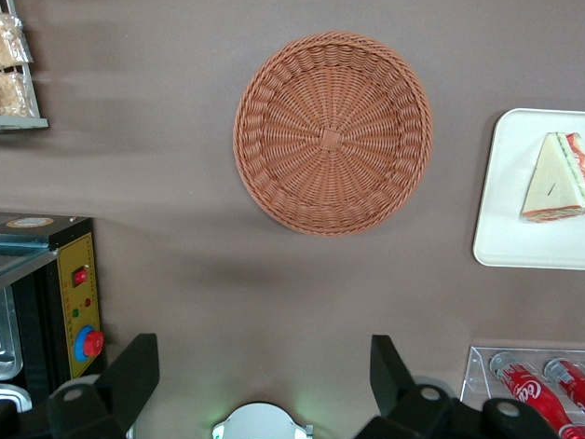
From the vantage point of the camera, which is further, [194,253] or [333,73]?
[194,253]

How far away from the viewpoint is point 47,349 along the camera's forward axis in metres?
0.54

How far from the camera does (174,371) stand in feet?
2.28

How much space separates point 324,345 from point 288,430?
0.17 m

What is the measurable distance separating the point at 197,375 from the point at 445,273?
19.97 inches

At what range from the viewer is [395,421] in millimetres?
88

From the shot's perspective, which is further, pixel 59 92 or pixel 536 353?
pixel 536 353

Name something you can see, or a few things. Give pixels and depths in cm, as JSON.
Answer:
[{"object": "basket", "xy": [334, 132], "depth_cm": 56.9}, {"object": "sandwich", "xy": [556, 177], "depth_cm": 54.7}]

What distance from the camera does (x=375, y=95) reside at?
556 millimetres

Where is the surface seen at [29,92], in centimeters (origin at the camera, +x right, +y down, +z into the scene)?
(-39.4, -19.0, 54.3)

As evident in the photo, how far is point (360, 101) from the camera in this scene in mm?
557

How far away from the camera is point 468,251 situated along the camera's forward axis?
24.99 inches

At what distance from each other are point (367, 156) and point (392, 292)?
253 millimetres

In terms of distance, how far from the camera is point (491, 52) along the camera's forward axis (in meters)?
0.56

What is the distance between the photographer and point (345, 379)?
699mm

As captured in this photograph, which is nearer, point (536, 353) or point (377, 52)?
point (377, 52)

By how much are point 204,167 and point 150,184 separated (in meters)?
0.10

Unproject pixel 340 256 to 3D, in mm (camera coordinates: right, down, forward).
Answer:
(85, 66, 637)
